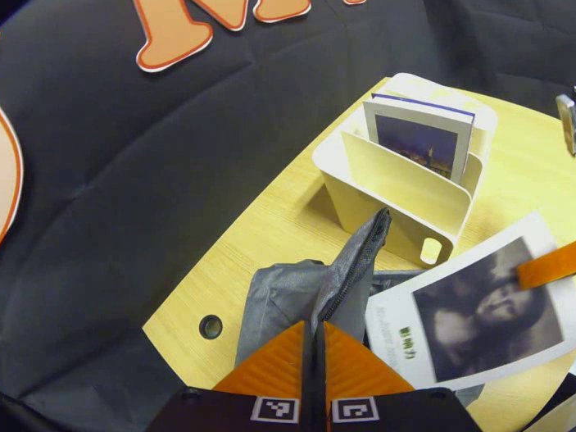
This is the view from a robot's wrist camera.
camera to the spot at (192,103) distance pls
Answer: 34.8cm
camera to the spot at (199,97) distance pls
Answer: 35.1cm
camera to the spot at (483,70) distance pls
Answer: 81.8cm
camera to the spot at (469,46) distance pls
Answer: 76.8cm
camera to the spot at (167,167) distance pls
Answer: 37.6cm
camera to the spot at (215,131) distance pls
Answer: 41.6cm
